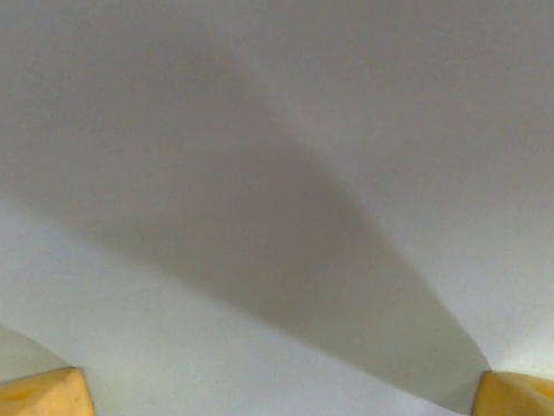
Depth-wise, of the surface at x=313, y=396 and the surface at x=448, y=91, the nearer is the surface at x=448, y=91.
From the viewpoint of this photo, the surface at x=361, y=135 is 73 mm away.
The segment joining the surface at x=349, y=244 and the surface at x=313, y=396 has a length of 36 mm.
The z-distance from the camera to the surface at x=258, y=123 is 73 mm.
The distance from the camera to the surface at x=349, y=244 is 80 mm.
Along the camera's viewing axis, the surface at x=45, y=114 is 74 mm out.
The distance between the lens and the surface at x=117, y=23 is 69 mm.
